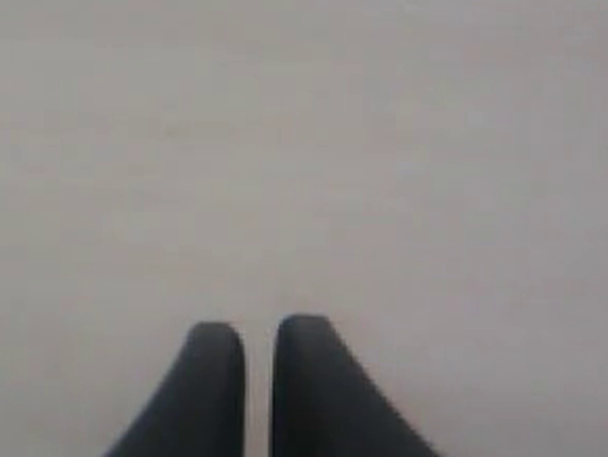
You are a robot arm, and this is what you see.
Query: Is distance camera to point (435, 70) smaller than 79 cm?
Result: yes
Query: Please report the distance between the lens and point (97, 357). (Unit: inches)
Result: 15.4
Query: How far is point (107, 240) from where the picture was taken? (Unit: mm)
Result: 450
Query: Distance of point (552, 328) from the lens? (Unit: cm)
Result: 41.7
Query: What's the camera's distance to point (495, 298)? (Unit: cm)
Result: 42.8
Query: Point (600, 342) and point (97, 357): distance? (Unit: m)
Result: 0.194
